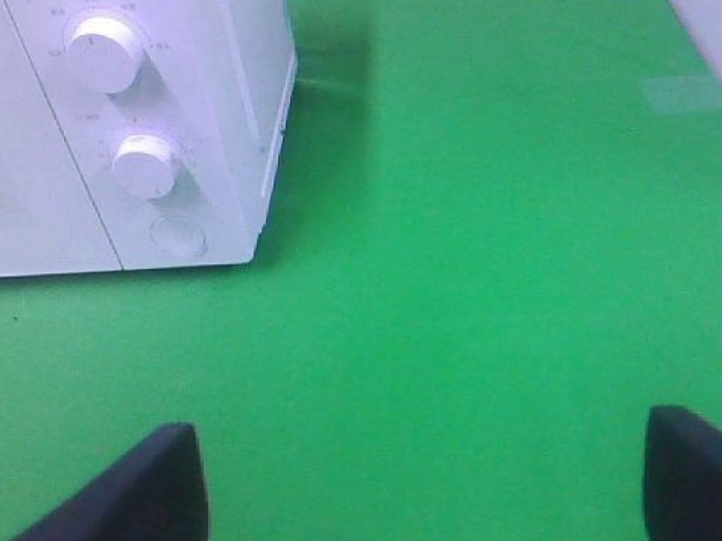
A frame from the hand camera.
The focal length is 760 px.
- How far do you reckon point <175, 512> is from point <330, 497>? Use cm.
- 31.2 cm
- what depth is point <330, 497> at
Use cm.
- 41.8 cm
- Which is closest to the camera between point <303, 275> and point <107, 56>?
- Point <107, 56>
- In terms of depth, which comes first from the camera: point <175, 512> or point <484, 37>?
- Point <175, 512>
